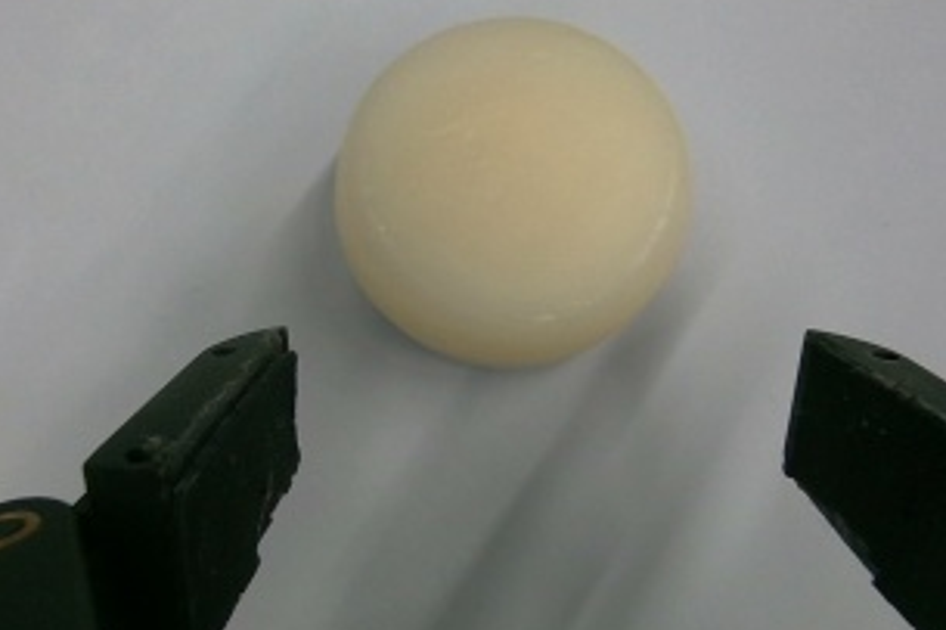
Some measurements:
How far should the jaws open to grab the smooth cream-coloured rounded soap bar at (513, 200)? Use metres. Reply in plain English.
The real-world width of the smooth cream-coloured rounded soap bar at (513, 200) is close to 0.066 m.
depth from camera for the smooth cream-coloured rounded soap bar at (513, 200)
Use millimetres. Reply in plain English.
From where the picture was taken, the smooth cream-coloured rounded soap bar at (513, 200) is about 121 mm away.
